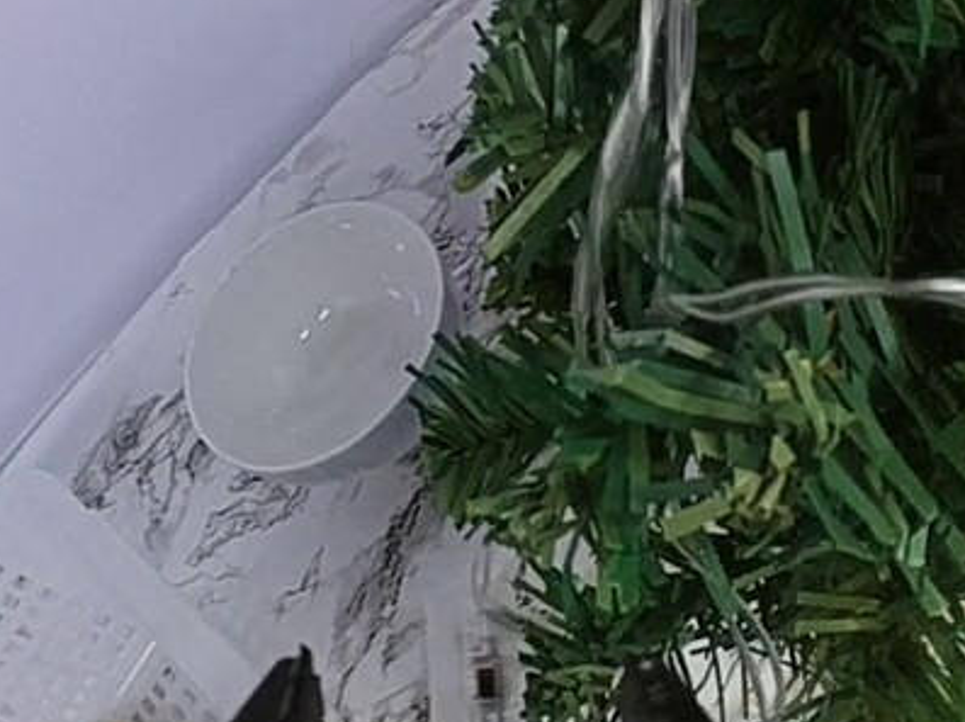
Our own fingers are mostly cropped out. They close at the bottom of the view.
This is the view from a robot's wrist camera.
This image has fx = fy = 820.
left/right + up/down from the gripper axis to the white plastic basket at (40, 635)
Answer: left 0.18m, then down 0.18m
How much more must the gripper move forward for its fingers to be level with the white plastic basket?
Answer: 0.14m
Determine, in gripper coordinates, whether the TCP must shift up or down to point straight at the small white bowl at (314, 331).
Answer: down
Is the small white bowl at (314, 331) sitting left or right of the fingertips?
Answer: left
